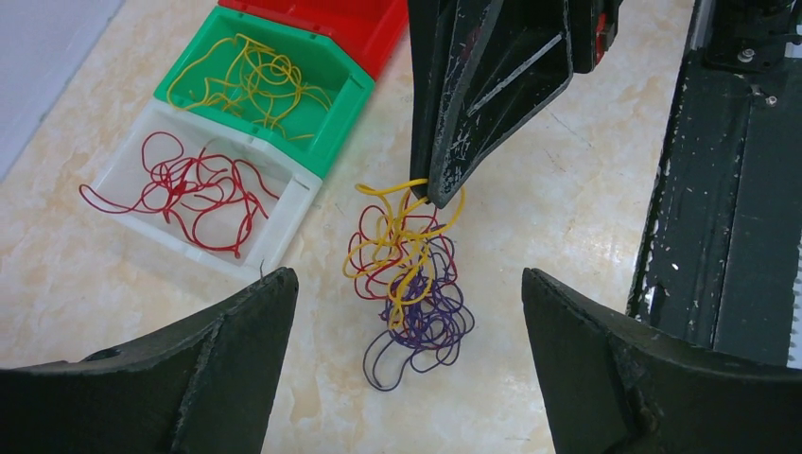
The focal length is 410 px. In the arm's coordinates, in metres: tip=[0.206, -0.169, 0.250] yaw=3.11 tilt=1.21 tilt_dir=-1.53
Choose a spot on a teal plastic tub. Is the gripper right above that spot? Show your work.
Teal plastic tub: at (310, 136)
Where the gripper would land: (457, 334)
Gap right in the picture ≈ -0.140 m
Gap up in the picture ≈ 0.197 m
Picture right, in the arm's axes = (cos(yaw), sin(yaw)) = (cos(3.11), sin(3.11)) = (-1.000, 0.032)
Picture up, in the arm's axes = (-sin(yaw), cos(yaw)) = (-0.032, -1.000)
Move = gap right · picture right + gap up · picture up = -0.140 · (-1.000, 0.032) + 0.197 · (-0.032, -1.000) = (0.134, -0.201) m
Target = tip + move = (0.206, -0.169) + (0.134, -0.201) = (0.340, -0.370) m
Length of the move = √(0.134² + (-0.201)²) = 0.242 m
Lined up (within 0.02 m)? 0.242 ≥ 0.02, so no
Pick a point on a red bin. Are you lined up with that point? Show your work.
Red bin: at (363, 24)
Where the gripper would land: (457, 334)
Gap right in the picture ≈ -0.099 m
Gap up in the picture ≈ 0.366 m
Picture right, in the arm's axes = (cos(yaw), sin(yaw)) = (cos(3.11), sin(3.11)) = (-1.000, 0.032)
Picture up, in the arm's axes = (-sin(yaw), cos(yaw)) = (-0.032, -1.000)
Move = gap right · picture right + gap up · picture up = -0.099 · (-1.000, 0.032) + 0.366 · (-0.032, -1.000) = (0.087, -0.369) m
Target = tip + move = (0.206, -0.169) + (0.087, -0.369) = (0.293, -0.538) m
Length of the move = √(0.087² + (-0.369)²) = 0.379 m
Lined up (within 0.02 m)? 0.379 ≥ 0.02, so no
